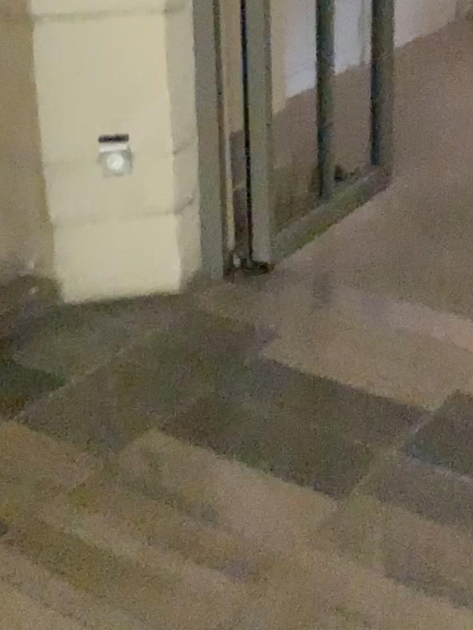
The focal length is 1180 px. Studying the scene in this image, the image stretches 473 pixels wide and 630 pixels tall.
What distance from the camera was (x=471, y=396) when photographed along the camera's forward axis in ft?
9.28

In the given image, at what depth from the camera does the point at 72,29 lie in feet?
9.74

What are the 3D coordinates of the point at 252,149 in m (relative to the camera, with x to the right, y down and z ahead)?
(0.05, -0.50, 3.57)

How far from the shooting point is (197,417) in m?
2.79

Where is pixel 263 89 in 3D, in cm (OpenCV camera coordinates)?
(8, -70, 360)

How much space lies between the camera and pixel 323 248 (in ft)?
12.0

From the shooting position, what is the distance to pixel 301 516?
8.02 ft

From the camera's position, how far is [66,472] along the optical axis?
2.61 metres

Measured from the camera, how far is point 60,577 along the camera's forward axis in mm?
2310

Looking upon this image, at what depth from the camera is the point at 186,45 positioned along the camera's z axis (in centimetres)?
310

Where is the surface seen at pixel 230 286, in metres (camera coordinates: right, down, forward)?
(-0.02, -0.08, 3.42)

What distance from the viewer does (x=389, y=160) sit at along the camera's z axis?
431 centimetres
